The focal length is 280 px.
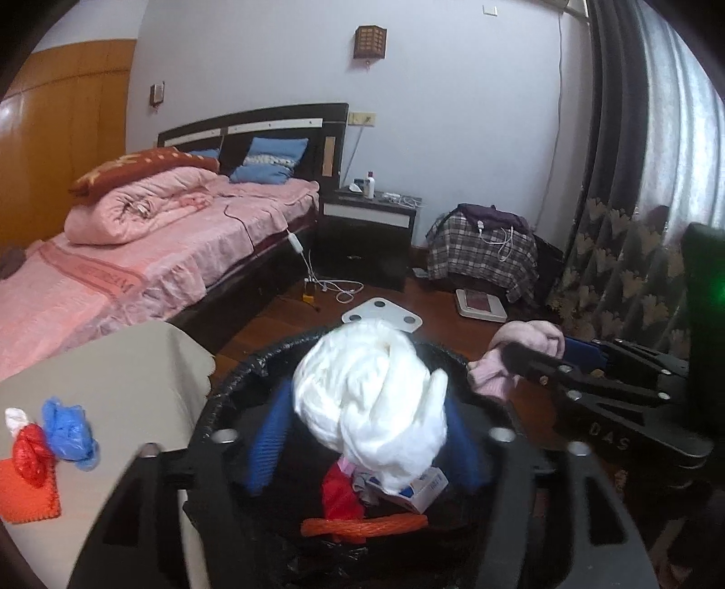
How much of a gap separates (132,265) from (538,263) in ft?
6.017

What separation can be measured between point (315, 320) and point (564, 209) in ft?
5.252

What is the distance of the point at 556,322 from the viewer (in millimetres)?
1296

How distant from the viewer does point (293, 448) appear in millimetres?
314

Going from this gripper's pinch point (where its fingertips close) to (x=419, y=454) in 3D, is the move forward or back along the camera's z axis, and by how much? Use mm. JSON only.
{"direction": "back", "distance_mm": 28}

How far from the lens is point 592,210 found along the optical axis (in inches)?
37.35

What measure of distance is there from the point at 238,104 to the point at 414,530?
235.2 centimetres

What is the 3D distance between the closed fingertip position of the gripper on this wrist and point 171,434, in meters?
0.243

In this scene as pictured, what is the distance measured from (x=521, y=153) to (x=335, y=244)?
1237 mm

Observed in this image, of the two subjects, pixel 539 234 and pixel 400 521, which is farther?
pixel 539 234

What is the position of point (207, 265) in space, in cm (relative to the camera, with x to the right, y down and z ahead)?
(-54.7, -15.3, 86.3)

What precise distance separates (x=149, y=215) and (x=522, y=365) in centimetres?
123.7

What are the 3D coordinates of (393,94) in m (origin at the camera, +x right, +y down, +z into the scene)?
(0.179, -1.265, 1.269)

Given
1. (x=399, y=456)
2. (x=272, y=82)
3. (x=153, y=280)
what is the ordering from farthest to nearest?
(x=272, y=82) → (x=153, y=280) → (x=399, y=456)

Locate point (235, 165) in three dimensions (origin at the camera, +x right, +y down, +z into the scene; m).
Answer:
(-0.909, -1.032, 1.652)

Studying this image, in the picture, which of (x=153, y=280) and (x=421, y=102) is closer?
(x=153, y=280)

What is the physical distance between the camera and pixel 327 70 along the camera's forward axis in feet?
4.126

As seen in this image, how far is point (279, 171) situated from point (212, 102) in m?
1.099

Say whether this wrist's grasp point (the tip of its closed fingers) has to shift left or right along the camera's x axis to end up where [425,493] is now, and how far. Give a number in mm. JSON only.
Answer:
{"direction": "right", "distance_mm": 72}

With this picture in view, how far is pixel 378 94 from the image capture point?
1291 mm

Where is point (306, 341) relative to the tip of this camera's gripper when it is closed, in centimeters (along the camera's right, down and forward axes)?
(-6.7, 0.4, 19.9)

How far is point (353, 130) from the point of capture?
1.443 m

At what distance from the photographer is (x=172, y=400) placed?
0.854 feet

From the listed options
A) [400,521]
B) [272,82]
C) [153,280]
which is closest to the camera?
[400,521]

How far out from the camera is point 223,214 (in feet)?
3.451

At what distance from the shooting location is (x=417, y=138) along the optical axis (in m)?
1.384

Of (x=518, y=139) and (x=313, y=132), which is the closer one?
(x=518, y=139)
